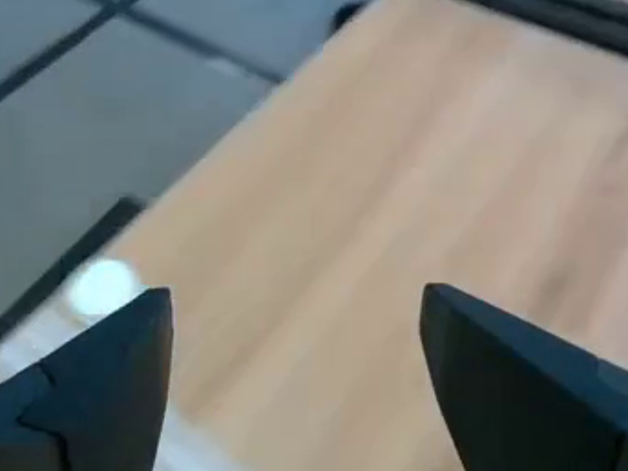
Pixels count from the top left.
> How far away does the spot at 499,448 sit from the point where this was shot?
about 3.3 inches
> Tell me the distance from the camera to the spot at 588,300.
about 18.7 inches
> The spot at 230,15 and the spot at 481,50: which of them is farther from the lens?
the spot at 230,15
